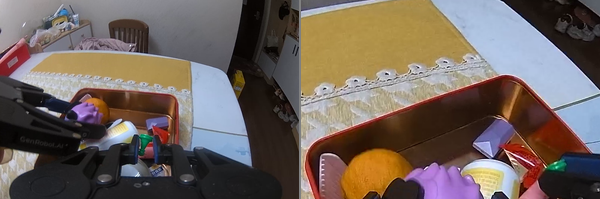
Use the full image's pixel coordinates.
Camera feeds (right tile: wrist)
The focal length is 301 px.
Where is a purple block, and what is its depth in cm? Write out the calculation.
Position in the image: (493, 137)
Opposite edges: (485, 129), (503, 145)
Size in the image = √((503 − 485)² + (145 − 129)²) = 24 px
Physical size ≈ 2.1 cm
Distance = focal length × physical size / size in the image = 301 × 2.1 / 24 = 26.3 cm
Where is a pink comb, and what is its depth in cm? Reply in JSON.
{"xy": [330, 180], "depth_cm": 18.7}
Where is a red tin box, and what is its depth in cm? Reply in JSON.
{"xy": [399, 115], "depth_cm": 21.5}
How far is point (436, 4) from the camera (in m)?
0.444
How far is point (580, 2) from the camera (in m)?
2.044
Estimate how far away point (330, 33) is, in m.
0.371
